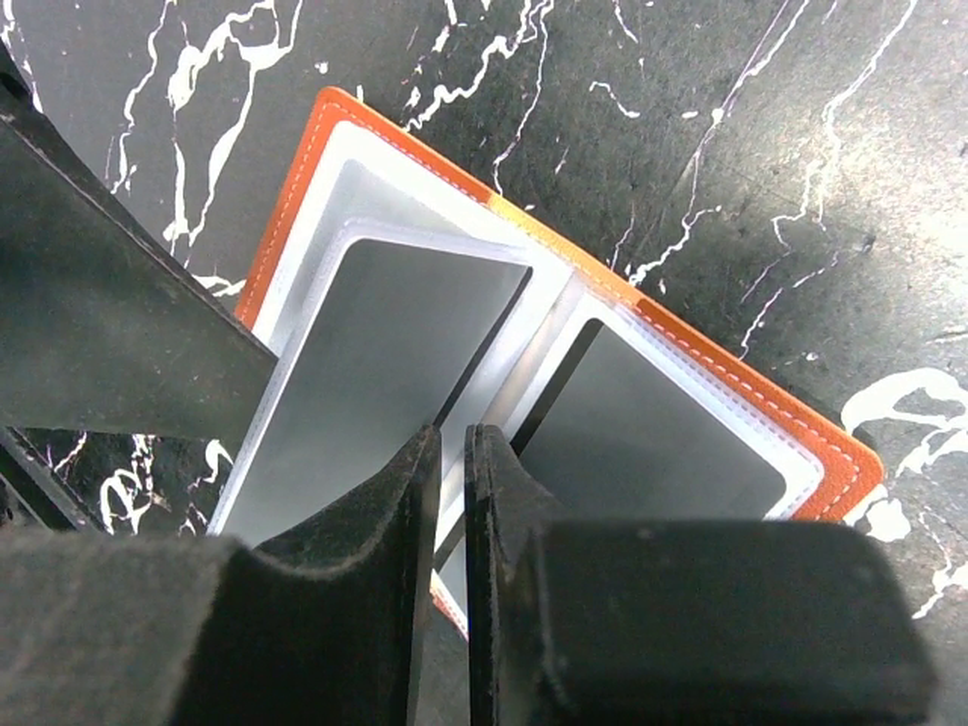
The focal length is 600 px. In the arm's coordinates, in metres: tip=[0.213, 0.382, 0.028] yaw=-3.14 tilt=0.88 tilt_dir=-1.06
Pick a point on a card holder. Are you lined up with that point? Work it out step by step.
Card holder: pixel (596, 381)
Where the gripper would land if lowered vertically: (457, 433)
Gap right in the picture ≈ 0.035 m
Gap up in the picture ≈ 0.016 m
Picture right, in the arm's axes = (cos(yaw), sin(yaw)) = (cos(-3.14), sin(-3.14)) = (-1.000, -0.002)
Picture up, in the arm's axes = (-sin(yaw), cos(yaw)) = (0.002, -1.000)
Move = gap right * picture right + gap up * picture up = 0.035 * (-1.000, -0.002) + 0.016 * (0.002, -1.000) = (-0.035, -0.016) m
Target = tip + move = (0.213, 0.382) + (-0.035, -0.016) = (0.178, 0.366) m
Length of the move = sqrt((-0.035)^2 + (-0.016)^2) = 0.038 m
Lined up (within 0.02 m)? 0.038 >= 0.02, so no
